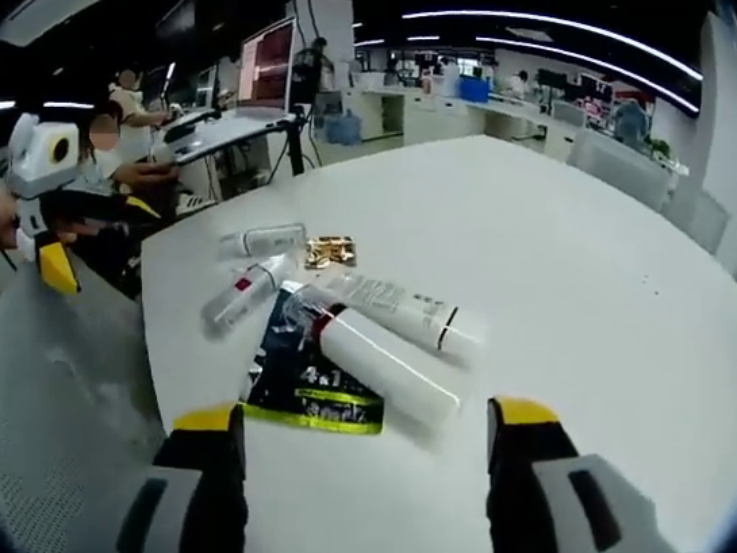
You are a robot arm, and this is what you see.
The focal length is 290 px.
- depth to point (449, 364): 23.2 cm
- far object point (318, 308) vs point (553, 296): point (553, 296)
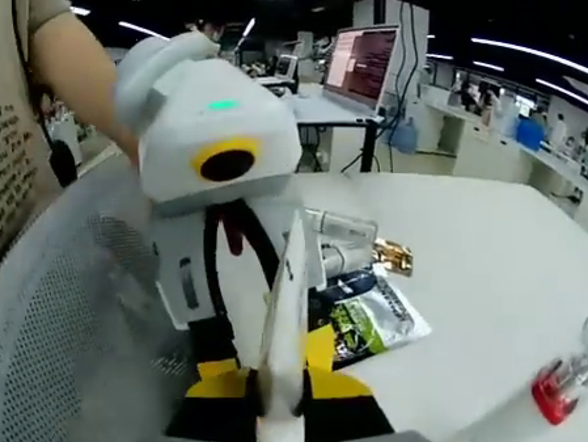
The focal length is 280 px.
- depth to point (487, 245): 41.7 cm
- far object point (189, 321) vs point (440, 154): point (440, 154)
